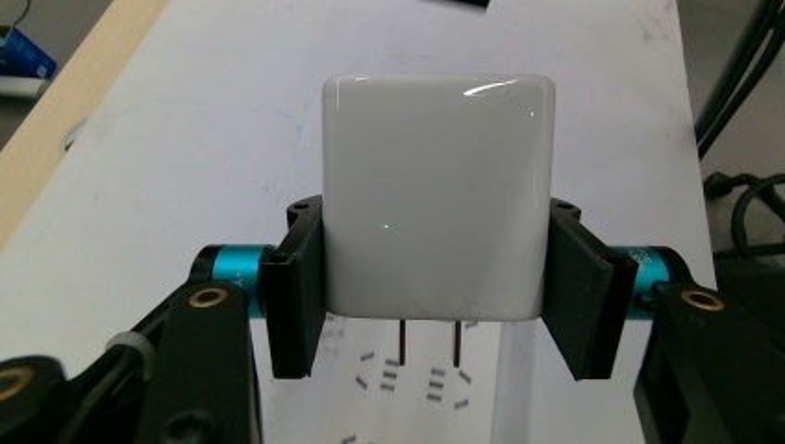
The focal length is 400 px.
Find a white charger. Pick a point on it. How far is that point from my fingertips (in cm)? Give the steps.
Where the fingertips would meet: at (426, 248), depth ≈ 11.4 cm
White charger: at (439, 139), depth ≈ 7.8 cm
Ahead = object depth − fingertip depth = 7.8 − 11.4 = -3.6 cm
Right of the fingertips ≈ -0.1 cm
Down from the fingertips ≈ -2.3 cm
Total distance = √(ahead² + right² + down²) = √((-3.6)² + (-0.1)² + (-2.3)²) = 4.3 cm
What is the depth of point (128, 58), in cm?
41.4
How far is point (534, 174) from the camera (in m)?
0.078
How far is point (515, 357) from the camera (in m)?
0.249
